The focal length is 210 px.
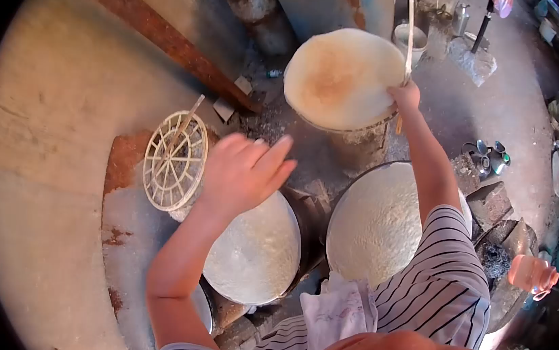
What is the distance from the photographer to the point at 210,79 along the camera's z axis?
1157 mm

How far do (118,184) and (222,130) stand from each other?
3.032ft

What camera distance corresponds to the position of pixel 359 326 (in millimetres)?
174

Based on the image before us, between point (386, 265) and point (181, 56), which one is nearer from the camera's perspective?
point (386, 265)

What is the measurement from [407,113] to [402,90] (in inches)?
2.76

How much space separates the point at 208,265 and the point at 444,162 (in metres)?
0.667

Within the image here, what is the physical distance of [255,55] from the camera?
168.0 cm

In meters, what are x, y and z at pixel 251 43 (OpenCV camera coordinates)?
(-0.288, -1.274, 1.724)

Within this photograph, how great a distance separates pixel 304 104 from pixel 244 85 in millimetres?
1278

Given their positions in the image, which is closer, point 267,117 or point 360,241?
point 360,241

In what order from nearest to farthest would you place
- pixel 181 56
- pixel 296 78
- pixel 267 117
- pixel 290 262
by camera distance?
pixel 290 262
pixel 296 78
pixel 181 56
pixel 267 117

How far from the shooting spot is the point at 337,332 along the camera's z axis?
6.79 inches

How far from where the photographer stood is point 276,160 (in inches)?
9.06

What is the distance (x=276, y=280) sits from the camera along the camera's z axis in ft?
1.596

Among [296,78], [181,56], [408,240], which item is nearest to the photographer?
[408,240]

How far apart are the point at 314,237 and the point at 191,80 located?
3.721 ft

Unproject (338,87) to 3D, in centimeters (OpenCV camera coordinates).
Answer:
(16.1, -24.2, 52.4)

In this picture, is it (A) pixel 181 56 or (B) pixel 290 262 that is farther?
(A) pixel 181 56

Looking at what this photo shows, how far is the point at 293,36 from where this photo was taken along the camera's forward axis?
56.56 inches

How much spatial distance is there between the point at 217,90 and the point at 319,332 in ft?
4.554

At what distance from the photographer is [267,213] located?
0.527 metres

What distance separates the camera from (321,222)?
0.588 meters

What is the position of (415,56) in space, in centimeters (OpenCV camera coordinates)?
(99.2, -87.9, 110.5)
